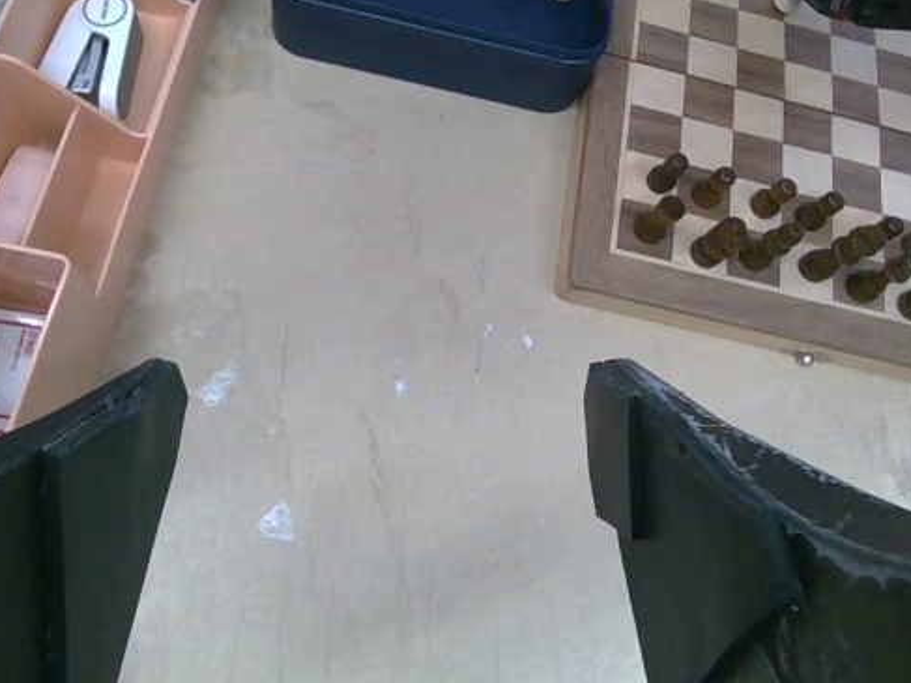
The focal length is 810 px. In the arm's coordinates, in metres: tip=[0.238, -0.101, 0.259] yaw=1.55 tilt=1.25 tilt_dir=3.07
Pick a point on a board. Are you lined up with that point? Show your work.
Board: at (883, 116)
Going straight down, the gripper lands at: (336, 507)
Offset right in the image: about 0.313 m
Offset up in the image: about 0.226 m
Image right, in the arm's axes = (cos(yaw), sin(yaw)) = (cos(1.55), sin(1.55)) = (0.021, 1.000)
Image up, in the arm's axes = (-sin(yaw), cos(yaw)) = (-1.000, 0.021)
Move = offset right * image right + offset up * image up = 0.313 * (0.021, 1.000) + 0.226 * (-1.000, 0.021) = (-0.219, 0.318) m
Goal = tip + move = (0.238, -0.101) + (-0.219, 0.318) = (0.019, 0.217) m
Distance to move = sqrt((-0.219)^2 + 0.318^2) = 0.386 m
Lined up (within 0.02 m)? 0.386 >= 0.02, so no
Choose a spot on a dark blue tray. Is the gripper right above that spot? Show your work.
Dark blue tray: at (433, 23)
Going straight down, the gripper lands at: (336, 507)
Offset right in the image: about 0.035 m
Offset up in the image: about 0.234 m
Image right, in the arm's axes = (cos(yaw), sin(yaw)) = (cos(1.55), sin(1.55)) = (0.021, 1.000)
Image up, in the arm's axes = (-sin(yaw), cos(yaw)) = (-1.000, 0.021)
Move = offset right * image right + offset up * image up = 0.035 * (0.021, 1.000) + 0.234 * (-1.000, 0.021) = (-0.233, 0.040) m
Goal = tip + move = (0.238, -0.101) + (-0.233, 0.040) = (0.005, -0.061) m
Distance to move = sqrt((-0.233)^2 + 0.040^2) = 0.236 m
Lined up (within 0.02 m)? 0.236 >= 0.02, so no
